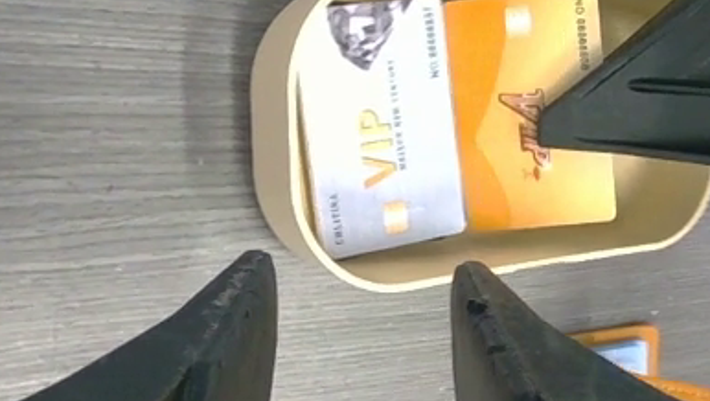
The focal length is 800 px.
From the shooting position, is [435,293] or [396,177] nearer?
[396,177]

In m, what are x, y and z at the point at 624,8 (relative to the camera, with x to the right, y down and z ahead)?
(0.105, -0.075, 0.305)

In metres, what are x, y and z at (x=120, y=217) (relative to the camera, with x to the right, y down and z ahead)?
(-0.074, 0.005, 0.253)

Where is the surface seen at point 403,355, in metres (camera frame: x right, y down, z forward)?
(0.019, 0.060, 0.308)

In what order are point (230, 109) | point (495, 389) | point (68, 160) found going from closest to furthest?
point (495, 389), point (68, 160), point (230, 109)

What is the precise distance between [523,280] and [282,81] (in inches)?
5.83

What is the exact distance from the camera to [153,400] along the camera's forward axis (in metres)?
0.081

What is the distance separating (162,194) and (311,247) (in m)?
0.056

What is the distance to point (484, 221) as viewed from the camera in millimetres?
293

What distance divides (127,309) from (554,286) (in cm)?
17.9

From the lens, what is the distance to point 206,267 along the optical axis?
26.8 cm

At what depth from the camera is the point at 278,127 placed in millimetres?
243

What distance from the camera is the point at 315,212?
0.888 feet

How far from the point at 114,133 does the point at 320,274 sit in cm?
8.8

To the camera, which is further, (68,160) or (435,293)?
(435,293)

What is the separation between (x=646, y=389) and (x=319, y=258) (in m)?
0.159

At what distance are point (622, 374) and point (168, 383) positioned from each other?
0.050 metres

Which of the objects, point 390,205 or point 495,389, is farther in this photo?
point 390,205

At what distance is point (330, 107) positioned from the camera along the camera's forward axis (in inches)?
10.52

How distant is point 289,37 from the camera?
24.0 cm

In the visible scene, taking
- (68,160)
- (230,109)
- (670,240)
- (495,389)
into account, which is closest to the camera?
(495,389)

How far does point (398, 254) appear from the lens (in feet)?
0.937

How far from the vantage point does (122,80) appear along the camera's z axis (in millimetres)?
248
